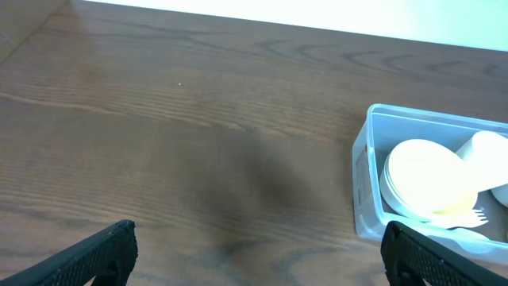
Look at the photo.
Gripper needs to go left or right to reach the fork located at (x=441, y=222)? right
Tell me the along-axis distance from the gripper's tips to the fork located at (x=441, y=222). 19.5 cm
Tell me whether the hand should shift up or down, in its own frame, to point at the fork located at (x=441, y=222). down
